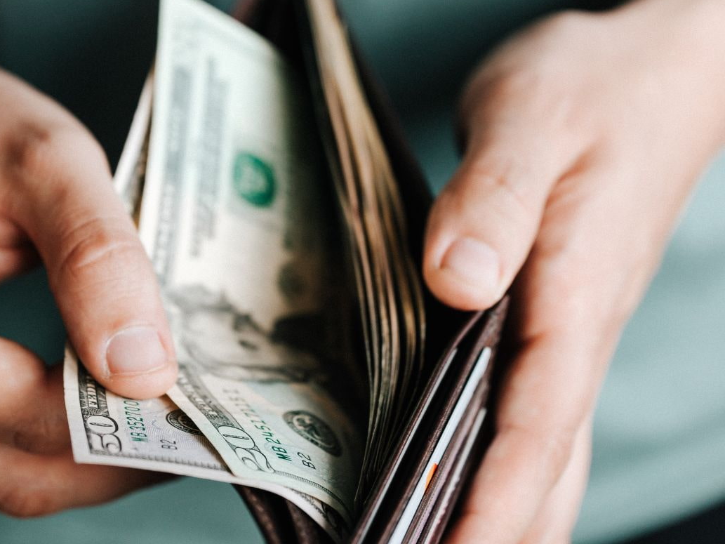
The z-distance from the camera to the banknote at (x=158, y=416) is 297 millimetres.
